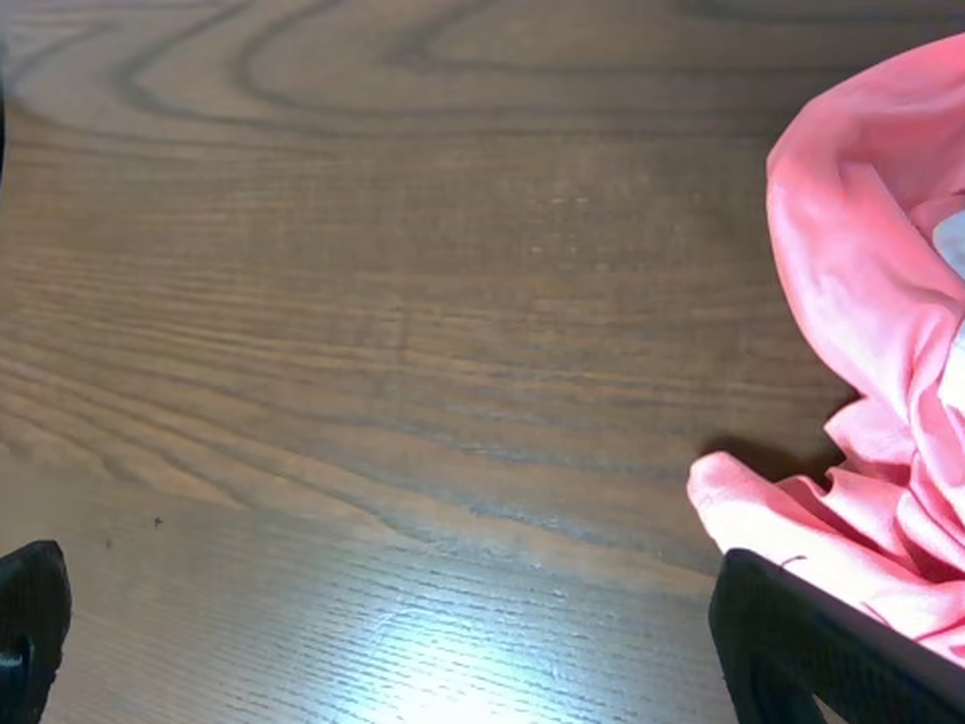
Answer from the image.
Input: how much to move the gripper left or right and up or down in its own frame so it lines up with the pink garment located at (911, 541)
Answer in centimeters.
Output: 17cm to the right and 7cm down
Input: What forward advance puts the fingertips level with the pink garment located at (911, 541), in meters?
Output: 0.10m
